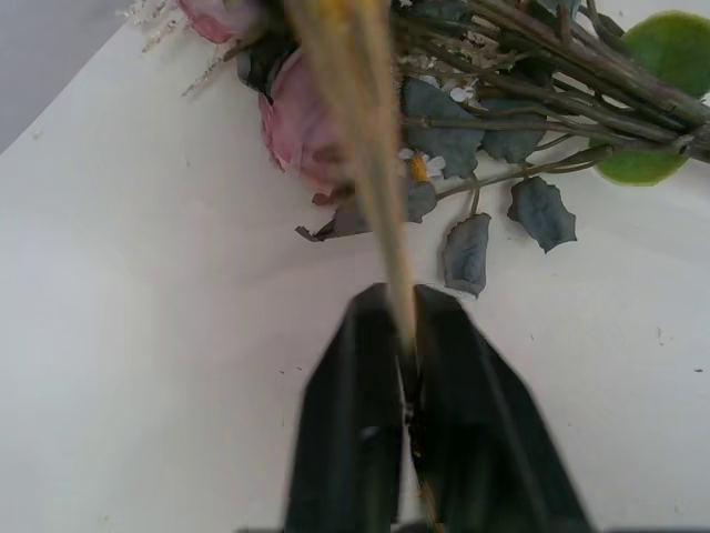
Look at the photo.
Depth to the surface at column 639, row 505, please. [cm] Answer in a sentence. From the lens, the surface at column 639, row 505 is about 12.3 cm away.
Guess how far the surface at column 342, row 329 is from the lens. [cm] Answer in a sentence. Along the camera's viewing axis, the surface at column 342, row 329 is 7.8 cm out.
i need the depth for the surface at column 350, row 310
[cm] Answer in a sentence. The depth of the surface at column 350, row 310 is 8.2 cm.
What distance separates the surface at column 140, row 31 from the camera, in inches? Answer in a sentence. The surface at column 140, row 31 sits 7.1 in from the camera.
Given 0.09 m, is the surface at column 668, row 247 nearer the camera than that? No
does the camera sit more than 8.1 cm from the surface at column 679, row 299 Yes
